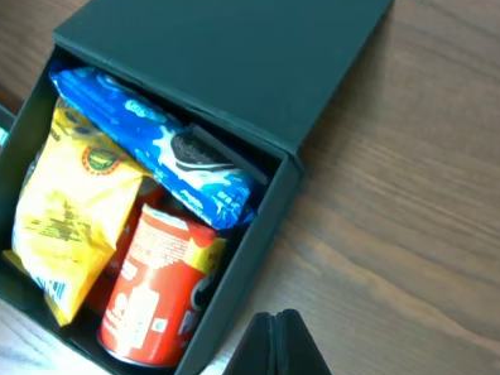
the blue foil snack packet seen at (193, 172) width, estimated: 0.04 m.
